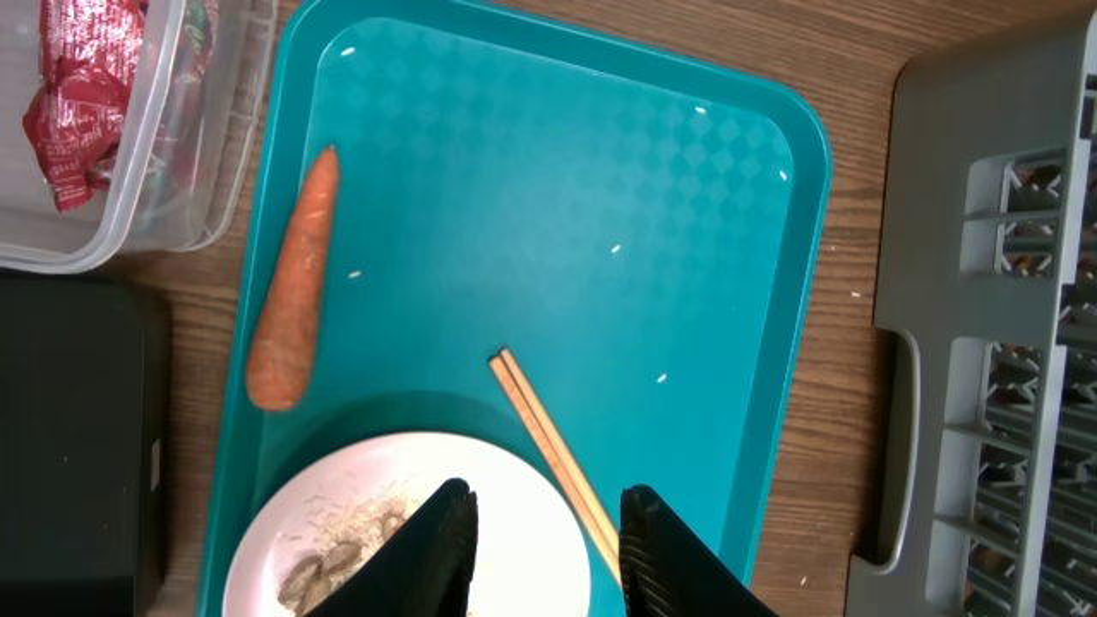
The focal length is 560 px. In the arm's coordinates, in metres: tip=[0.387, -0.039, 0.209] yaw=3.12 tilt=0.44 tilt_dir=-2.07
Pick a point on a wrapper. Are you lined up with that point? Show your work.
Wrapper: at (77, 86)
Going straight down, the gripper lands at: (465, 345)
Offset right in the image ≈ -0.156 m
Offset up in the image ≈ 0.113 m
Image right, in the arm's axes = (cos(yaw), sin(yaw)) = (cos(3.12), sin(3.12)) = (-1.000, 0.022)
Image up, in the arm's axes = (-sin(yaw), cos(yaw)) = (-0.022, -1.000)
Move = offset right × image right + offset up × image up = -0.156 × (-1.000, 0.022) + 0.113 × (-0.022, -1.000) = (0.154, -0.116) m
New position = tip + move = (0.387, -0.039) + (0.154, -0.116) = (0.541, -0.155) m
Length of the move = √(0.154² + (-0.116)²) = 0.193 m
Lined up (within 0.02 m)? 0.193 ≥ 0.02, so no
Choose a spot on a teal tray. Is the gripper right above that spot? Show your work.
Teal tray: at (513, 204)
Going straight down, the gripper lands at: (465, 345)
Offset right in the image ≈ 0.025 m
Offset up in the image ≈ 0.076 m
Image right, in the arm's axes = (cos(yaw), sin(yaw)) = (cos(3.12), sin(3.12)) = (-1.000, 0.022)
Image up, in the arm's axes = (-sin(yaw), cos(yaw)) = (-0.022, -1.000)
Move = offset right × image right + offset up × image up = 0.025 × (-1.000, 0.022) + 0.076 × (-0.022, -1.000) = (-0.027, -0.075) m
New position = tip + move = (0.387, -0.039) + (-0.027, -0.075) = (0.360, -0.114) m
Length of the move = √((-0.027)² + (-0.075)²) = 0.080 m
Lined up (within 0.02 m)? 0.080 ≥ 0.02, so no
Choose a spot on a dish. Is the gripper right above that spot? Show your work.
Dish: at (343, 532)
Going straight down, the gripper lands at: (465, 345)
Offset right in the image ≈ -0.063 m
Offset up in the image ≈ -0.094 m
Image right, in the arm's axes = (cos(yaw), sin(yaw)) = (cos(3.12), sin(3.12)) = (-1.000, 0.022)
Image up, in the arm's axes = (-sin(yaw), cos(yaw)) = (-0.022, -1.000)
Move = offset right × image right + offset up × image up = -0.063 × (-1.000, 0.022) + (-0.094) × (-0.022, -1.000) = (0.065, 0.093) m
New position = tip + move = (0.387, -0.039) + (0.065, 0.093) = (0.452, 0.054) m
Length of the move = √(0.065² + 0.093²) = 0.113 m
Lined up (within 0.02 m)? 0.113 ≥ 0.02, so no
